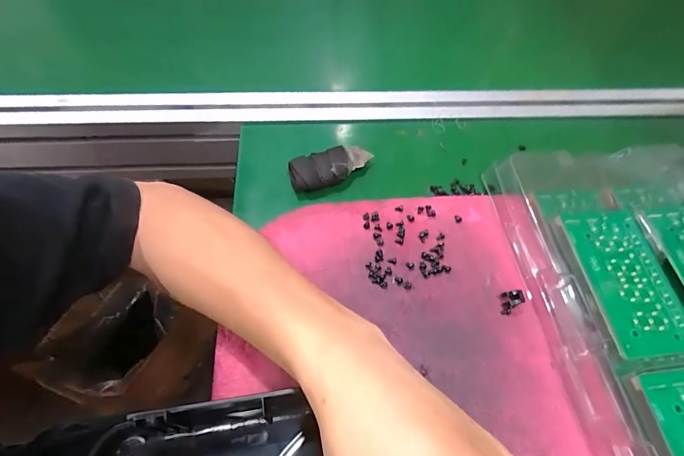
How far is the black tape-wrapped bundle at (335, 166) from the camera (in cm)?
33.7
